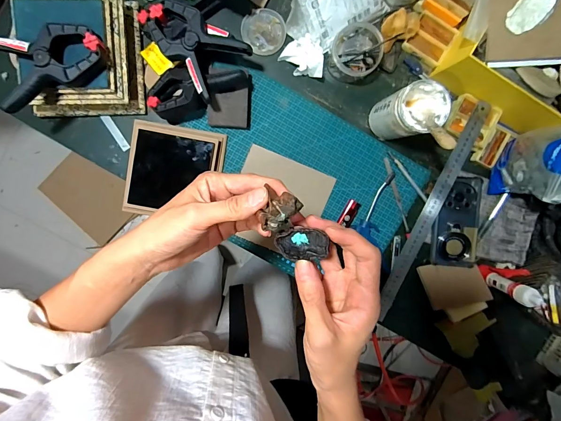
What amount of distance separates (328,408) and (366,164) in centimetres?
41.7

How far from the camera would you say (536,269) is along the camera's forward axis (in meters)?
0.582

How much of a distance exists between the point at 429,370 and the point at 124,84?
1.640 m

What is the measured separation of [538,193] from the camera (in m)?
0.503

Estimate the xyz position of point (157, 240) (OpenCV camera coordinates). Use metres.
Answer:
(-0.097, 0.023, 0.242)

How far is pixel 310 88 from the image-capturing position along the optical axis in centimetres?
56.3

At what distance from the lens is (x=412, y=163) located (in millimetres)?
590

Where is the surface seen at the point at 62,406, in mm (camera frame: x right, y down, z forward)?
(-160, 143, 230)

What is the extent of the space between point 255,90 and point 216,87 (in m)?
0.078

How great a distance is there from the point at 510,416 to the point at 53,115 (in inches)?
61.35

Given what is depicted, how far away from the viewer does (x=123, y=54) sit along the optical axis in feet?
1.589

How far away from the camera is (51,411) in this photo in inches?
8.84

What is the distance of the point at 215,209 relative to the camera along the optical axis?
0.775ft

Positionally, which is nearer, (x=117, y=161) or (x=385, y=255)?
(x=117, y=161)

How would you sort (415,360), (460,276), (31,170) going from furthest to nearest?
(415,360), (31,170), (460,276)

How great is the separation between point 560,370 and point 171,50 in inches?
66.57

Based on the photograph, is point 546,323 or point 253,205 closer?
point 253,205

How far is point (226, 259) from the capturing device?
1.265 meters

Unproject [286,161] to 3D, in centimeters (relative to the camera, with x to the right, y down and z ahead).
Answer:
(1.0, -9.2, 58.0)

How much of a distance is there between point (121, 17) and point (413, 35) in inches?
19.37

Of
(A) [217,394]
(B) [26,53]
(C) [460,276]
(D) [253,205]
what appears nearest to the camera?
(D) [253,205]

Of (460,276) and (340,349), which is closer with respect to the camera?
(340,349)

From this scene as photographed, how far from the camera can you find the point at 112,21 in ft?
1.516
